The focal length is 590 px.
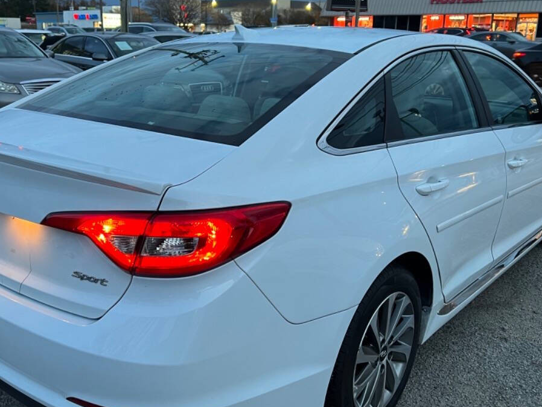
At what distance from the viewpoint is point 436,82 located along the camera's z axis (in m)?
2.99

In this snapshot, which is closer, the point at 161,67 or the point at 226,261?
the point at 226,261

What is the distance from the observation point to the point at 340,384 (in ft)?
7.05

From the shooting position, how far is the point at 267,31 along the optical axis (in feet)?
10.7

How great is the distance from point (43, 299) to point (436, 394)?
1.87 metres

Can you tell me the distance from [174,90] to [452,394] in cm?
191

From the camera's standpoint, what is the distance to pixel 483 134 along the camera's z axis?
3.10m

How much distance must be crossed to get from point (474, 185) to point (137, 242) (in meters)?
1.81

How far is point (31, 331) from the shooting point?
1833 millimetres

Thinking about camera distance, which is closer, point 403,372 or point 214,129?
point 214,129

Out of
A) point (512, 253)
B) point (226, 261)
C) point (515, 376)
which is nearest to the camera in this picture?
point (226, 261)

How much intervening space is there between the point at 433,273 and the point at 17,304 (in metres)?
1.70

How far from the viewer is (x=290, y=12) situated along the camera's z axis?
254 ft

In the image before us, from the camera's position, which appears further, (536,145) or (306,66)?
(536,145)

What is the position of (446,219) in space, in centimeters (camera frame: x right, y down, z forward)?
(77, 7, 264)

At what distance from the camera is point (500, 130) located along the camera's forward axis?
130 inches

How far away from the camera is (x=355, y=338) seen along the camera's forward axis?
2.17m

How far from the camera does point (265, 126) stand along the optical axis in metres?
2.06

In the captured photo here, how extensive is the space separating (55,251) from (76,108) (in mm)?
921

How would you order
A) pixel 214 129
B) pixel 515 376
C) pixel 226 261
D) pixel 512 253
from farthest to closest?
pixel 512 253, pixel 515 376, pixel 214 129, pixel 226 261

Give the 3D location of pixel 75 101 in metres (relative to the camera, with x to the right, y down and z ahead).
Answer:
(-0.89, -0.46, 2.68)

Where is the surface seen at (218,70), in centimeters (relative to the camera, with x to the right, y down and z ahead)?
(-25, -62, 277)

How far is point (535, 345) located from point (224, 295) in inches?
90.9
